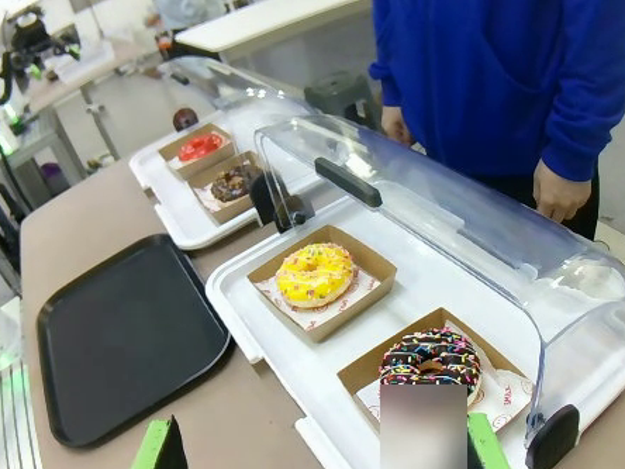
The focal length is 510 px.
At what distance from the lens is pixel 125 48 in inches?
88.30

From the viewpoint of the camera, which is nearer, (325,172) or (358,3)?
(325,172)

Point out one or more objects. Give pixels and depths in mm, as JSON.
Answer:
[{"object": "black tray", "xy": [127, 333], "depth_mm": 656}, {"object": "dark sprinkled donut", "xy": [432, 355], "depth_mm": 443}]

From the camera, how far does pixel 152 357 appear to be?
23.78 inches

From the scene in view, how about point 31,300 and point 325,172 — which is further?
point 31,300

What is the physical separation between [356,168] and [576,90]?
0.296 metres

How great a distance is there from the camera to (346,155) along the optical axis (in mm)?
514

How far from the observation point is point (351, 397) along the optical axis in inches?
18.37

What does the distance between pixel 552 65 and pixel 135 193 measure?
30.69 inches

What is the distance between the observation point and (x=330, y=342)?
0.539m

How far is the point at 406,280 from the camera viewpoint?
58.4cm

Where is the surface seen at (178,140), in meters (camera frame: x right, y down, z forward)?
(-0.288, -0.203, 1.054)

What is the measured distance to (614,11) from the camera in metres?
0.456

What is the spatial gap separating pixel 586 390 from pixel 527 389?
5.4cm

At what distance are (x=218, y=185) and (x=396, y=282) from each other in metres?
0.381

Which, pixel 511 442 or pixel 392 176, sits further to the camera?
pixel 392 176

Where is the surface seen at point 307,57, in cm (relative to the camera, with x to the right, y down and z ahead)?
(-5.0, -131.8, 363.1)

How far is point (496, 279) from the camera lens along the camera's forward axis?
12.36 inches
